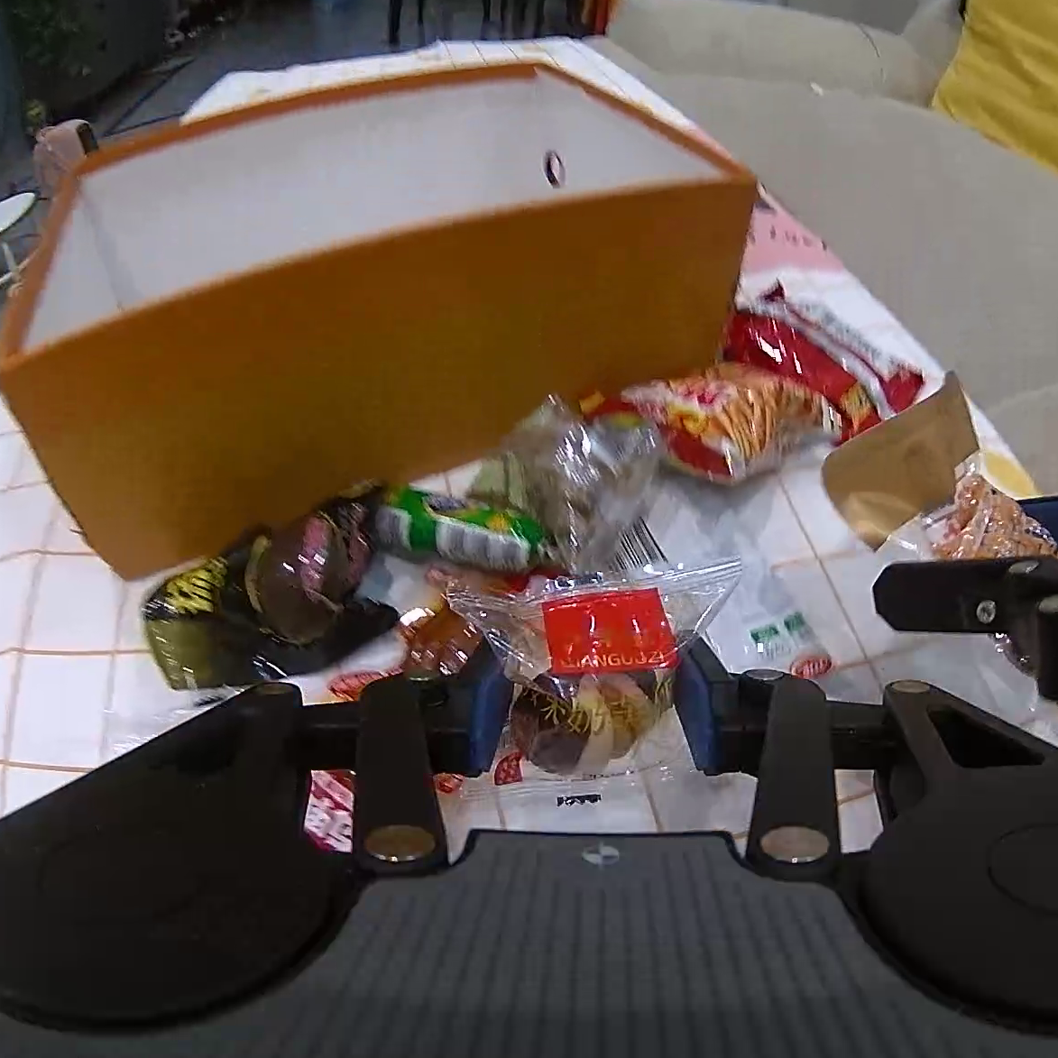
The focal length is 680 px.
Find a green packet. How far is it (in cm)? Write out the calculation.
Location: (463, 530)
Endpoints: (458, 563), (472, 500)
Apparent size = sqrt((472 - 458)^2 + (563 - 500)^2) = 65 px
Actual size: about 2.2 cm
Distance = focal length * actual size / apparent size = 680 * 2.2 / 65 = 23.0 cm
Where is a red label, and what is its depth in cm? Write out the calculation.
Location: (598, 632)
Endpoints: (547, 639), (669, 626)
Apparent size = sqrt((669 - 547)^2 + (639 - 626)^2) = 123 px
Actual size: about 2.6 cm
Distance = focal length * actual size / apparent size = 680 * 2.6 / 123 = 14.4 cm
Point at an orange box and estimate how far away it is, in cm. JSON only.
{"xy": [268, 307], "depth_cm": 18.3}
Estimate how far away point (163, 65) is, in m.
2.50
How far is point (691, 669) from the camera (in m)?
0.12
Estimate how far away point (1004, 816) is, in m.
0.06
